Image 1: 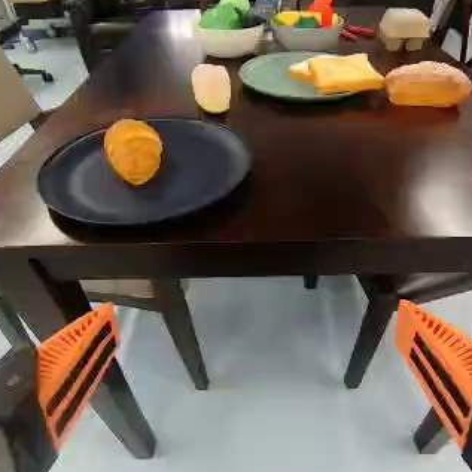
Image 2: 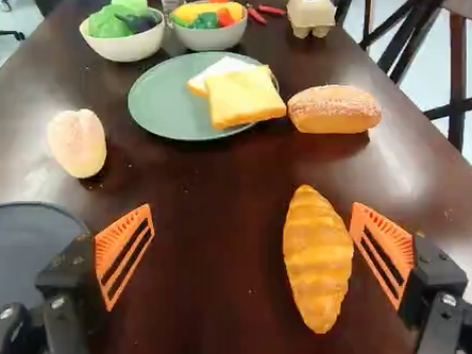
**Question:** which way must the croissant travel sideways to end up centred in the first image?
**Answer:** right

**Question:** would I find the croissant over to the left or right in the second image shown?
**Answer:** right

